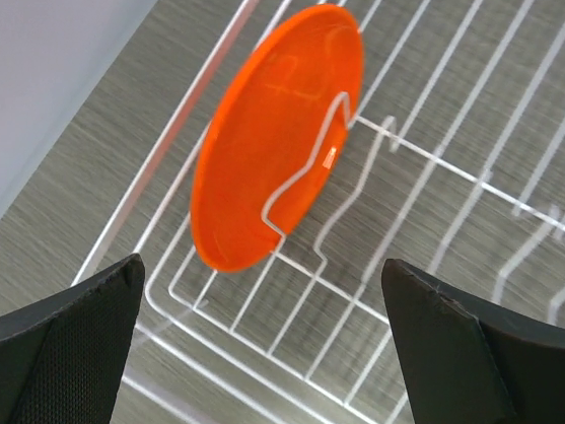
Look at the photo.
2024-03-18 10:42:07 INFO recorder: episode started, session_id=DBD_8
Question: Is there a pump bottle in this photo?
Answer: No, there is no pump bottle in view.

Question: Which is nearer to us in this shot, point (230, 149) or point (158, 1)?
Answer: point (230, 149)

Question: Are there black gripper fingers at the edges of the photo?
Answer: Yes, on both sides.

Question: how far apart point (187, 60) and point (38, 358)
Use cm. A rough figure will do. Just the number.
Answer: 27

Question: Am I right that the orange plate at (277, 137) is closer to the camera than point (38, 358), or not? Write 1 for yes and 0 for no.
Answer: 0

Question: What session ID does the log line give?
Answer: The session ID is DBD_8.

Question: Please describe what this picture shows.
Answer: An orange plate stands in a white wire rack, seen from above between two black gripper fingers.

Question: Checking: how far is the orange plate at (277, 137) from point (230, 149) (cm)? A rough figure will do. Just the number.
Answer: 4

